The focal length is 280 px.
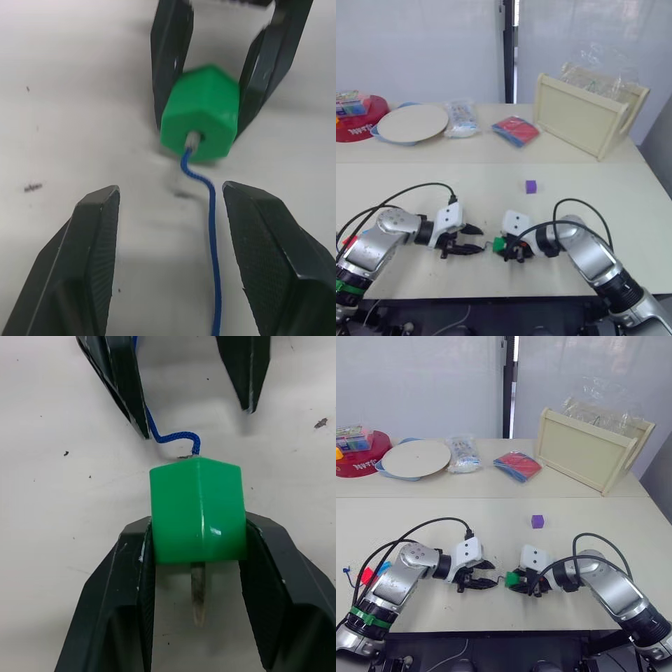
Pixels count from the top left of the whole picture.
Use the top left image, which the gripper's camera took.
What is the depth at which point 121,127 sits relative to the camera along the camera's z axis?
0.131m

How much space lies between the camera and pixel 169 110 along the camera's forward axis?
0.108m

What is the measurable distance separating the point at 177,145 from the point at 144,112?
0.106 ft

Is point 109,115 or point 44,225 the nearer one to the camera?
point 44,225

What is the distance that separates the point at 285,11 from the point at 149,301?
121 mm

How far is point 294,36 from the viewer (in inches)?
4.43

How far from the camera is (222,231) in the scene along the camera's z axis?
11.0cm

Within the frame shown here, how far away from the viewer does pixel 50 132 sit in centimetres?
12.6

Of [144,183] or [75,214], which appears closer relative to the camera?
[75,214]

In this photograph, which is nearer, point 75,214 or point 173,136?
point 75,214

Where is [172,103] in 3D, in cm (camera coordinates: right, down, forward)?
(0.2, -2.5, 10.9)

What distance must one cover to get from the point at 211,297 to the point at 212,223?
0.027m

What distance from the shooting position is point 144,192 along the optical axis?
0.115 m

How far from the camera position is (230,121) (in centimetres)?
10.3

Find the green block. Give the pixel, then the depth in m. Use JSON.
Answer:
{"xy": [198, 124], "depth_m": 0.105}

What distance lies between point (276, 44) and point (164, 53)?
0.044 m

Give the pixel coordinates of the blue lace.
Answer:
(211, 231)

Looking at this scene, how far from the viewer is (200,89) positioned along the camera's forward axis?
106mm

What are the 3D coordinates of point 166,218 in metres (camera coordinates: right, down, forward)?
(-0.001, 0.020, 0.111)
